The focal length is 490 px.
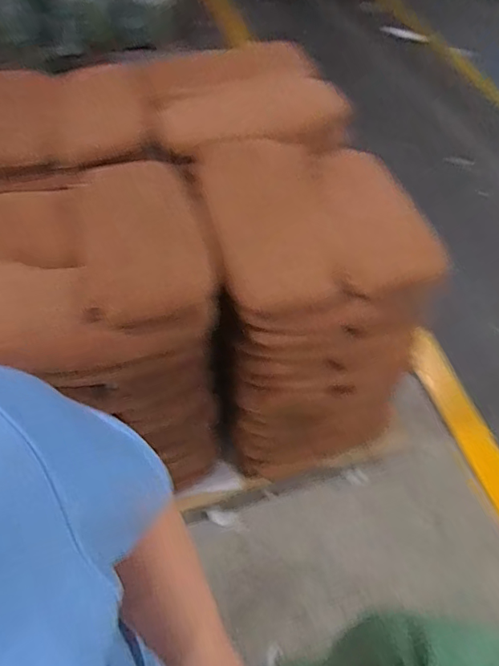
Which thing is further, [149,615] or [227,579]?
[227,579]

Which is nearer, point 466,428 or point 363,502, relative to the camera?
point 363,502

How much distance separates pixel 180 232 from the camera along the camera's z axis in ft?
3.425

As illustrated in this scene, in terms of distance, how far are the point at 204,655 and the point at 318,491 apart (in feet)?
3.686

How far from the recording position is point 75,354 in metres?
0.854

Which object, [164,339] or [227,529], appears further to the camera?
[227,529]

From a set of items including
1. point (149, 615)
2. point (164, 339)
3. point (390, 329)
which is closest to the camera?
point (149, 615)

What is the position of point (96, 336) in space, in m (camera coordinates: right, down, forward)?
(-0.262, 0.006, 0.843)

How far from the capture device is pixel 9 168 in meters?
1.049

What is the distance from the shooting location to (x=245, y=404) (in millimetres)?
1167

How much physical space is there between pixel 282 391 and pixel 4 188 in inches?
29.57

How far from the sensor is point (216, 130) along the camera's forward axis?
1315mm

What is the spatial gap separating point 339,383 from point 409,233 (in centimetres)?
36.6

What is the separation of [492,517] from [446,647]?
2.737 ft

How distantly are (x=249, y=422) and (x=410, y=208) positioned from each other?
619 millimetres

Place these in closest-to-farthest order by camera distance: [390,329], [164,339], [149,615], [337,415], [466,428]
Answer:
1. [149,615]
2. [164,339]
3. [390,329]
4. [337,415]
5. [466,428]

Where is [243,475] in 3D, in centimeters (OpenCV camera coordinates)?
(-1.7, 40.2, 138.6)

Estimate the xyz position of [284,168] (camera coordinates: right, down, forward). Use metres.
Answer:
(0.078, -0.370, 1.101)

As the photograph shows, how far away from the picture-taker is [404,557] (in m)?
1.324

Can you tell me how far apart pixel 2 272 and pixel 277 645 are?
1094 mm

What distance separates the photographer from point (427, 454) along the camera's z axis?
1526mm

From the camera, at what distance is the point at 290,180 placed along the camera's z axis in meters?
1.048

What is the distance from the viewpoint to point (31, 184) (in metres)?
1.048
